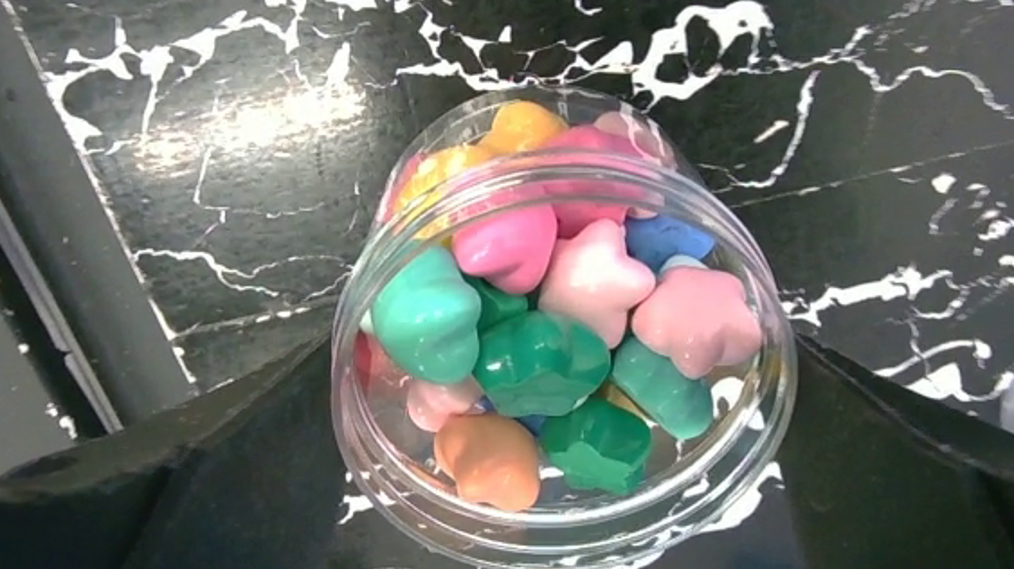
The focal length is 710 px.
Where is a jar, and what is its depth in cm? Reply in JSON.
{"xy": [465, 528], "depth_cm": 14.6}
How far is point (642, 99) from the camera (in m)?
0.21
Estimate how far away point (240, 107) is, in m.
0.20
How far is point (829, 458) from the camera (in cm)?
10.4
